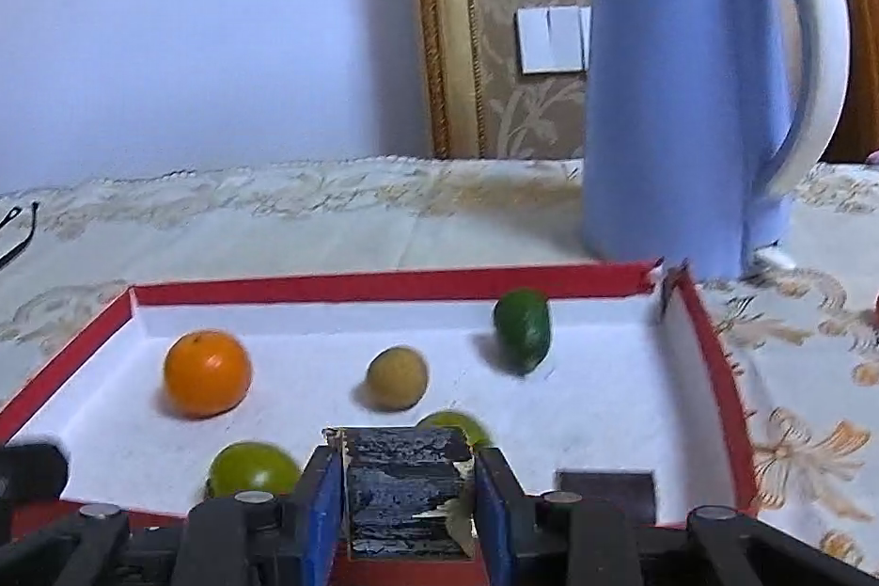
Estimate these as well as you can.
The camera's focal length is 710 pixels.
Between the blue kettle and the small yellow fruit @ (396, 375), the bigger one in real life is the blue kettle.
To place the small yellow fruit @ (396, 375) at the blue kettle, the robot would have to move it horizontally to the right in the image.
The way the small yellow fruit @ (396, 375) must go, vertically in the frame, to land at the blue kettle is up.
